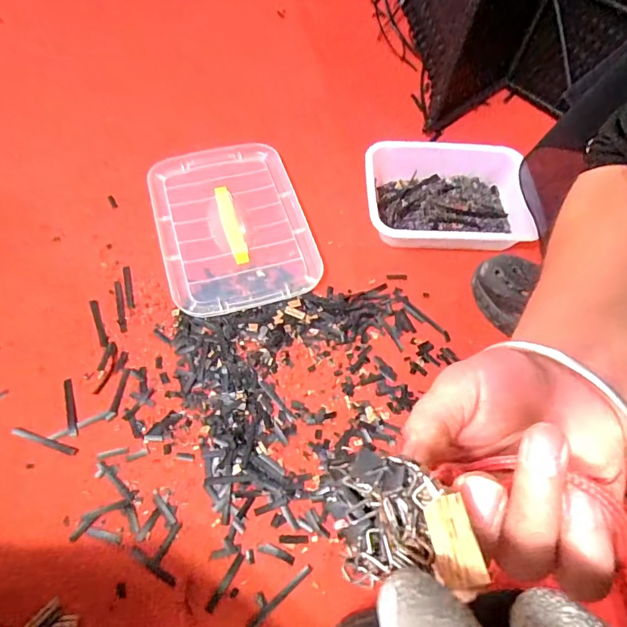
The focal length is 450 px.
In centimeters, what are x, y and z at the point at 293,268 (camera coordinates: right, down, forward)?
(-3.3, -7.5, 74.0)

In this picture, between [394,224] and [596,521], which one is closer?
[596,521]

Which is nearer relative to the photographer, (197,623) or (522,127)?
(197,623)

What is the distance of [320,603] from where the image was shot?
1.694ft

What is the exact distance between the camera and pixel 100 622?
0.493 meters

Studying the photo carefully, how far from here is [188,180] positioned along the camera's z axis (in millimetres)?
834

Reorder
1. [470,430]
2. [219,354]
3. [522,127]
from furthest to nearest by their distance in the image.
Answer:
[522,127] > [219,354] > [470,430]

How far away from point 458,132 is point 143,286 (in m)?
0.807

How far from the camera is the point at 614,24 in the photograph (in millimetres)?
850

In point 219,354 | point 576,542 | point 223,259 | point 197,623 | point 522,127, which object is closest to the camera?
point 576,542

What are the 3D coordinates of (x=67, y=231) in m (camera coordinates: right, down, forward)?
(-0.419, -0.139, 0.762)

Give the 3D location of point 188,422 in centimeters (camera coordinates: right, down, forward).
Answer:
(-17.3, 15.1, 61.6)

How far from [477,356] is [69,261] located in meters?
0.714

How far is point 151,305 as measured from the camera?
70.5 cm

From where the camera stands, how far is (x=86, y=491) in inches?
22.25

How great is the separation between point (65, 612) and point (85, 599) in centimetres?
2.2

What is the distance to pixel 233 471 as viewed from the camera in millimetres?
580

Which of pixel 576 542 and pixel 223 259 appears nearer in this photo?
pixel 576 542

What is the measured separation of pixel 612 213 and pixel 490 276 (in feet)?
1.449

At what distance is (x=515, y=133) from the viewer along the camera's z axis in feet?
3.643

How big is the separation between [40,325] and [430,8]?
100.3 centimetres

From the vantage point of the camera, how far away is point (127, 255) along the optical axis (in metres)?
0.748

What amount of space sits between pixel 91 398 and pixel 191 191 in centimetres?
40.5
